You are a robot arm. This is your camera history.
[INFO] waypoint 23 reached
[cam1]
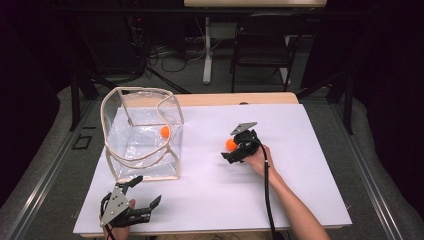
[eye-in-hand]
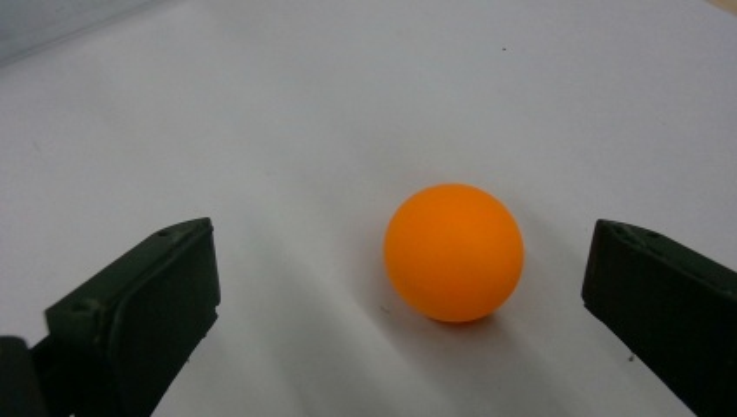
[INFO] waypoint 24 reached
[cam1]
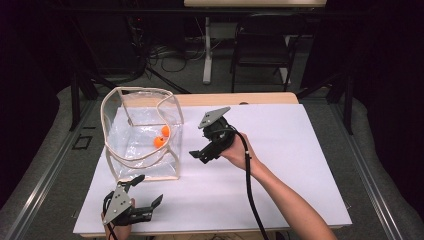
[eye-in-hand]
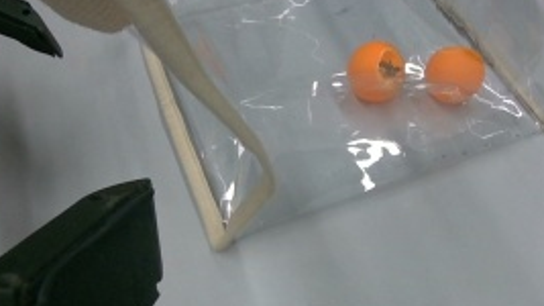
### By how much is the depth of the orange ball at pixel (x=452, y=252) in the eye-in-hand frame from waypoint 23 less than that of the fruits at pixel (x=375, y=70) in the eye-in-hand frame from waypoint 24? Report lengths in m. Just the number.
0.203

